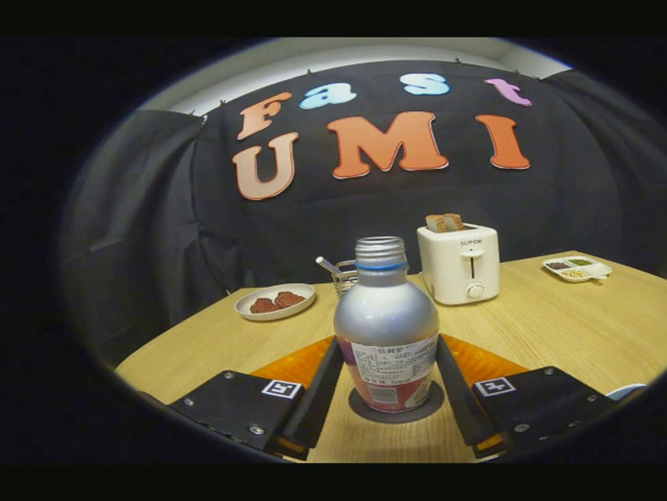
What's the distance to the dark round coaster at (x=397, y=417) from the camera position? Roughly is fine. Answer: 13 cm.
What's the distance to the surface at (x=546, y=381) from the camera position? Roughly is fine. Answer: 4 cm.
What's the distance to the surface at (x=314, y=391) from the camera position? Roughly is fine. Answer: 8 cm.
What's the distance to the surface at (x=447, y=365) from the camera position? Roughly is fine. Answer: 10 cm.
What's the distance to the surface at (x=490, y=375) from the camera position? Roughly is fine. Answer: 7 cm.
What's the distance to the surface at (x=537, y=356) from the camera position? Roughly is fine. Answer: 15 cm.
